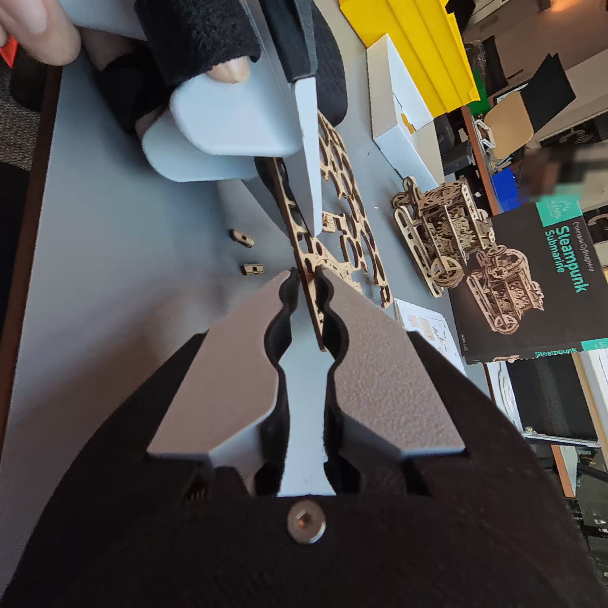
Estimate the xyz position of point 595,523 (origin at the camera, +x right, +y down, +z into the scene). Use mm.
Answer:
(3594, 2697, 3884)

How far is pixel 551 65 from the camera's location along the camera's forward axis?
63.79 inches

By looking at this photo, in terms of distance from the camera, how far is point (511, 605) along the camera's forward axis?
4.2 cm

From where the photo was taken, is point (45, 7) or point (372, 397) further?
point (45, 7)

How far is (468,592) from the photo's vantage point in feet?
0.14

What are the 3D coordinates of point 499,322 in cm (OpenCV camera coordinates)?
(26.0, 2.4, 41.7)

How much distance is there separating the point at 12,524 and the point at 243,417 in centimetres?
7.5

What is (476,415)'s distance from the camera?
0.07 m

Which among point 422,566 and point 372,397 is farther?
point 372,397

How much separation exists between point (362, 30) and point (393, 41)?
1.91 inches

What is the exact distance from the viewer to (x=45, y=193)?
113mm

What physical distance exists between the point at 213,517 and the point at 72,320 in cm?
9.1

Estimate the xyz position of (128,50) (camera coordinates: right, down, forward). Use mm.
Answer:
(-70, -101, 128)

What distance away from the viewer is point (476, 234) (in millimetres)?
351

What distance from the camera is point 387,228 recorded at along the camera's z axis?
347mm

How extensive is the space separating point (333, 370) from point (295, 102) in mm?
103

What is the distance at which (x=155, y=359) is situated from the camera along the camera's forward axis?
12.8 cm

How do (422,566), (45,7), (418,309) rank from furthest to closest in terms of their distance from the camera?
1. (418,309)
2. (45,7)
3. (422,566)

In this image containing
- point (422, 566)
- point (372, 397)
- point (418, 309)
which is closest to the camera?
point (422, 566)

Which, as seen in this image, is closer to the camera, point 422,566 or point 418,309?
point 422,566

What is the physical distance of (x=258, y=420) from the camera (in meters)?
0.07

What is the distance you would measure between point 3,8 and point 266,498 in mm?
150

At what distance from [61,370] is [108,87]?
0.11 metres
